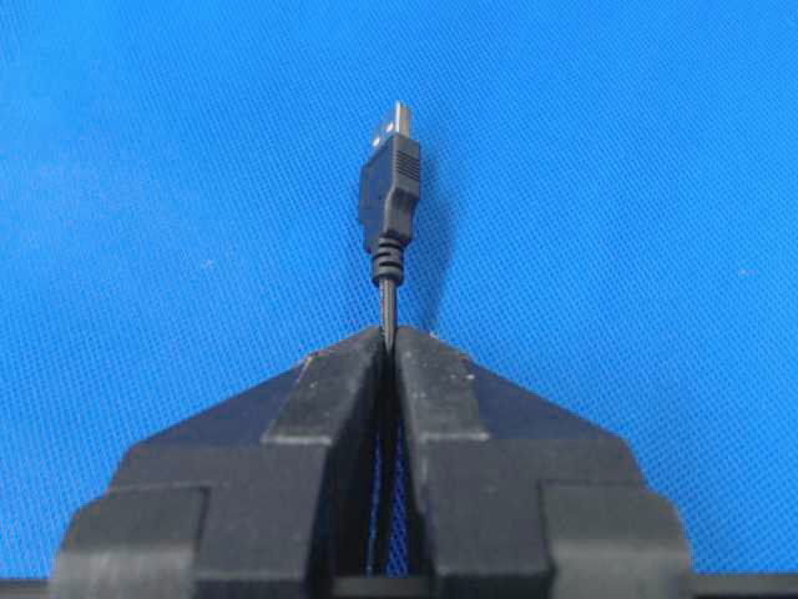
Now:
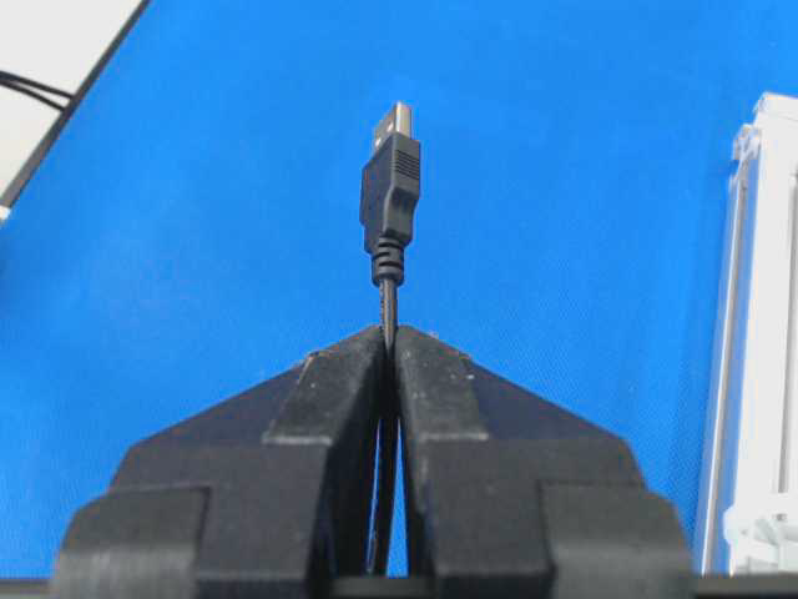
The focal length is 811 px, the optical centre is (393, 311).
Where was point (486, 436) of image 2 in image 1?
on the gripper
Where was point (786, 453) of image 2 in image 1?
out of view
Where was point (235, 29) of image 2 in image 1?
out of view
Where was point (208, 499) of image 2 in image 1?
on the gripper
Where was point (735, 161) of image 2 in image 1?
out of view
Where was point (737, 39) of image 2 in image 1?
out of view
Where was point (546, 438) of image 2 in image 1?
on the gripper
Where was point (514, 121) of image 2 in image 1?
out of view
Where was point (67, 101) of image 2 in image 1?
out of view
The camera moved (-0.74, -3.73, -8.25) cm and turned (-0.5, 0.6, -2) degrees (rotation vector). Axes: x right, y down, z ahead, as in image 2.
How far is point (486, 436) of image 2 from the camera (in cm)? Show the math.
Match in image 1: it moves with the camera, so can't triangulate
Depth by eye ~ 9.4 cm
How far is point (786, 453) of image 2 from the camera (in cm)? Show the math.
Match in image 1: out of view, so can't triangulate
Depth by eye ~ 24.2 cm
